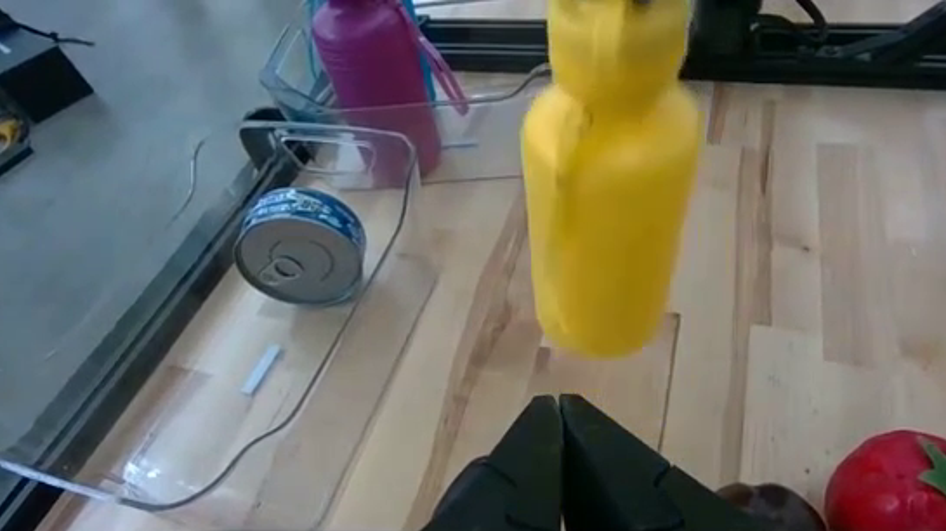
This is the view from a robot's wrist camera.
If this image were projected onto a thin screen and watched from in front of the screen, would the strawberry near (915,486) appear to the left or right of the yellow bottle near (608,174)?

Right

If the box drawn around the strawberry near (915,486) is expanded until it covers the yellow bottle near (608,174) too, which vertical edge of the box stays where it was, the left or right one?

Right

